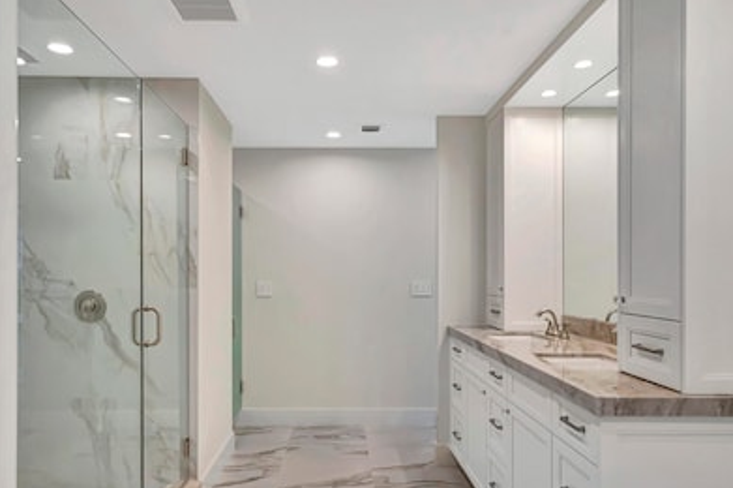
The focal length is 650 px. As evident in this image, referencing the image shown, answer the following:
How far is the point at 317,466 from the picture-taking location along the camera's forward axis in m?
4.06

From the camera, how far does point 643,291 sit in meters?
2.10

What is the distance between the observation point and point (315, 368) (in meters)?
5.27

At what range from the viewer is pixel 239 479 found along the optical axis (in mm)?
3787

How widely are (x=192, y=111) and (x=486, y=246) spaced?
1.99 meters

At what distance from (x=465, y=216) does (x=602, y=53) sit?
1.56 m

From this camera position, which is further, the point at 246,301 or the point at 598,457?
the point at 246,301

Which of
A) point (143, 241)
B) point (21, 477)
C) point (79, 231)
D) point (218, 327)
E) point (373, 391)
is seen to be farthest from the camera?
point (373, 391)

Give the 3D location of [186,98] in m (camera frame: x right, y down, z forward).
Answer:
(-0.96, -0.77, 3.52)

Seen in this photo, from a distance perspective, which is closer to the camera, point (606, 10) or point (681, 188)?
point (681, 188)

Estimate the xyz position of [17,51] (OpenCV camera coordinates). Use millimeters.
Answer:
(-850, -465, 1601)

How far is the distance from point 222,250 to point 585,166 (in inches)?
86.2

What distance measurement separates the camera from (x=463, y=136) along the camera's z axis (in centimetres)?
433

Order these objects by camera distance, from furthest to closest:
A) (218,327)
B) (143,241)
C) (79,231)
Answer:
1. (218,327)
2. (143,241)
3. (79,231)

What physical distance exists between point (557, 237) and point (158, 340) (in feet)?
7.49

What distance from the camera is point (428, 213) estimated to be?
537 centimetres

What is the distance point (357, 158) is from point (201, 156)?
198cm

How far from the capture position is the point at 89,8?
2601mm

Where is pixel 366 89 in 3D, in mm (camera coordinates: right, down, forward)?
(-3, -850, 3694)

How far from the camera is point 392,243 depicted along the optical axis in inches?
211

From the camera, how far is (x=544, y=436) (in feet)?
7.18

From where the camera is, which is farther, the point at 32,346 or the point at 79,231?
the point at 79,231

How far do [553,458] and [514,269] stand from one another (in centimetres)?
179
